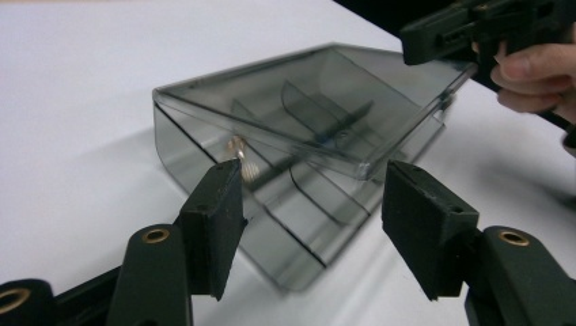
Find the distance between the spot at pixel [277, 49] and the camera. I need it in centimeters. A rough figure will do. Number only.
35
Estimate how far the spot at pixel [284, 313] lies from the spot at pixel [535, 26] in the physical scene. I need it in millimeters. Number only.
212
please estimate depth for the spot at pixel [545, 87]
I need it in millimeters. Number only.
210
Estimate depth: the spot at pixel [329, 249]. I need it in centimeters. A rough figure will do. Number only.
18
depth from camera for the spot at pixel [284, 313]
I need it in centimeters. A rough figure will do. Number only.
15
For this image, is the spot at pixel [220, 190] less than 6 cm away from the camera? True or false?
false
